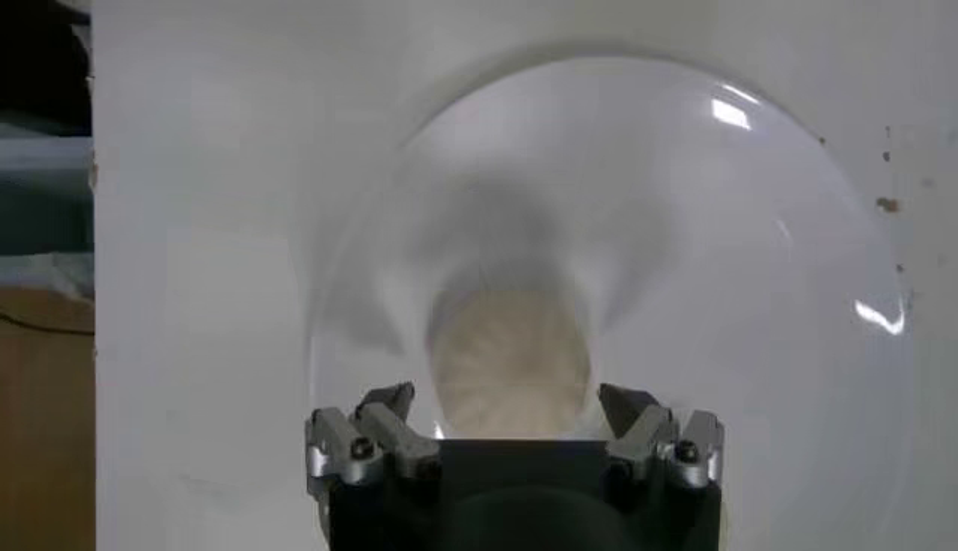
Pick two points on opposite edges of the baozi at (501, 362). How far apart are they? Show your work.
Physical size: about 8.3 cm
Endpoints: (430, 362), (590, 362)
Size in the image = 590 - 430 = 160 px
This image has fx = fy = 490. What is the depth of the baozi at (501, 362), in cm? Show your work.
Distance = focal length * physical size / size in the image = 490 * 8.3 / 160 = 25.4 cm
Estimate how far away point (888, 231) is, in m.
0.296
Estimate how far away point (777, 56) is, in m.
0.290
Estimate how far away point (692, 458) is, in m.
0.147
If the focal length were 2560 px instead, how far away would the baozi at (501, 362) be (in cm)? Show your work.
Distance = focal length * physical size / size in the image = 2560 * 8.3 / 160 = 132.8 cm
